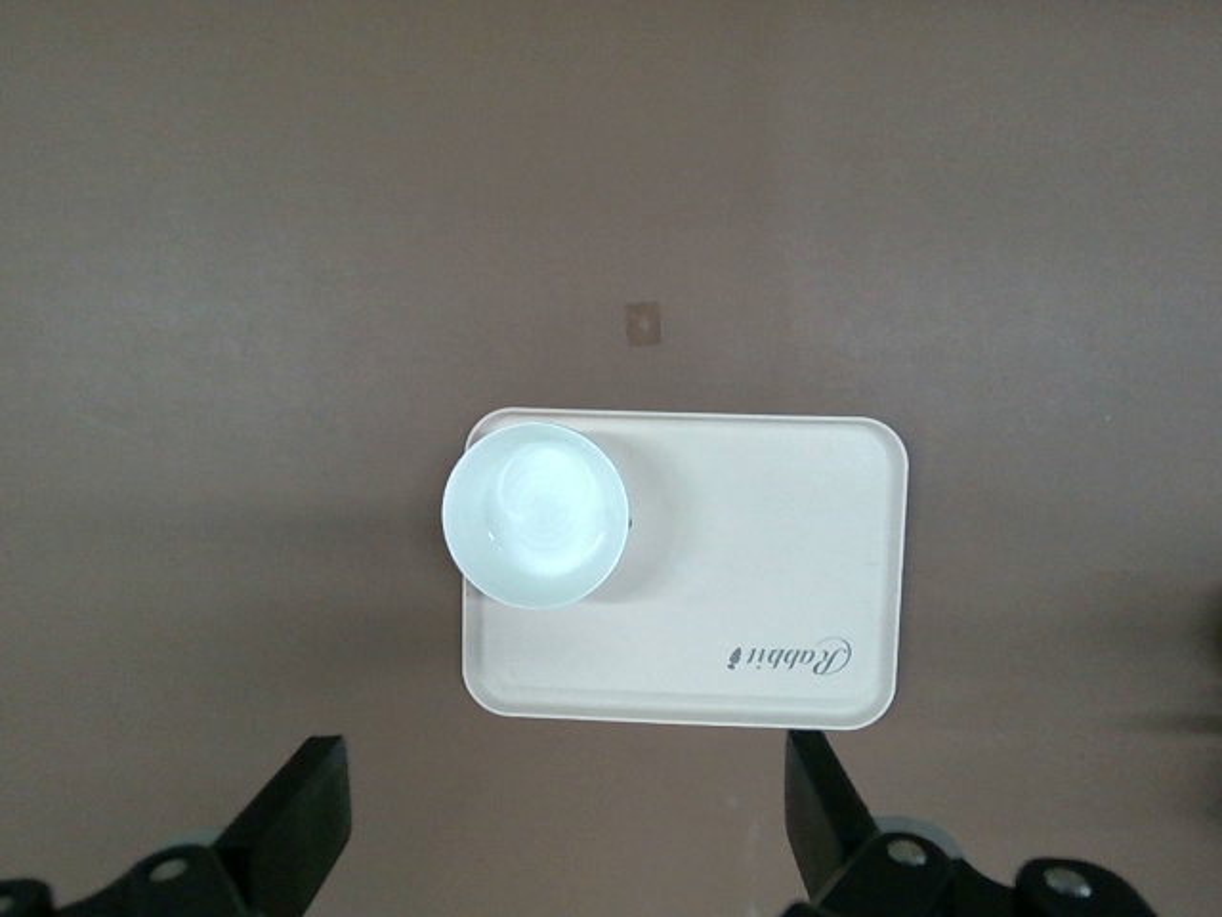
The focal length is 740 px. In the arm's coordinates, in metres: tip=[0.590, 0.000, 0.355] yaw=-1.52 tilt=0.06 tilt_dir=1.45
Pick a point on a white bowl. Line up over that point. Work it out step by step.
White bowl: at (537, 497)
Spot straight below the gripper: (630, 522)
Offset right in the picture ≈ -0.063 m
Offset up in the picture ≈ 0.015 m
Picture right, in the arm's axes = (cos(yaw), sin(yaw)) = (cos(-1.52), sin(-1.52)) = (0.051, -0.999)
Picture up, in the arm's axes = (-sin(yaw), cos(yaw)) = (0.999, 0.051)
Move = offset right * picture right + offset up * picture up = -0.063 * (0.051, -0.999) + 0.015 * (0.999, 0.051) = (0.012, 0.064) m
Goal = tip + move = (0.590, 0.000) + (0.012, 0.064) = (0.602, 0.064) m
Length of the move = sqrt(0.012^2 + 0.064^2) = 0.065 m
Lined up already (within 0.02 m)? 0.065 >= 0.02, so no
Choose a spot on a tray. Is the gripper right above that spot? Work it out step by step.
Tray: at (749, 602)
Spot straight below the gripper: (630, 522)
Offset right in the picture ≈ 0.082 m
Offset up in the picture ≈ -0.063 m
Picture right, in the arm's axes = (cos(yaw), sin(yaw)) = (cos(-1.52), sin(-1.52)) = (0.051, -0.999)
Picture up, in the arm's axes = (-sin(yaw), cos(yaw)) = (0.999, 0.051)
Move = offset right * picture right + offset up * picture up = 0.082 * (0.051, -0.999) + (-0.063) * (0.999, 0.051) = (-0.059, -0.085) m
Goal = tip + move = (0.590, 0.000) + (-0.059, -0.085) = (0.531, -0.085) m
Length of the move = sqrt((-0.059)^2 + (-0.085)^2) = 0.103 m
Lined up (within 0.02 m)? 0.103 >= 0.02, so no
